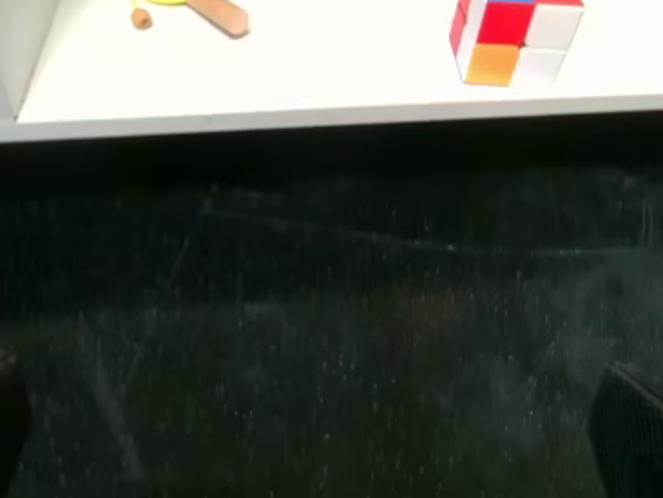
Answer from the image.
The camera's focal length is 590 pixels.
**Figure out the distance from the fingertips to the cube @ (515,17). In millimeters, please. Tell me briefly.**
The straight-line distance between the gripper tips and the cube @ (515,17) is 244 millimeters.

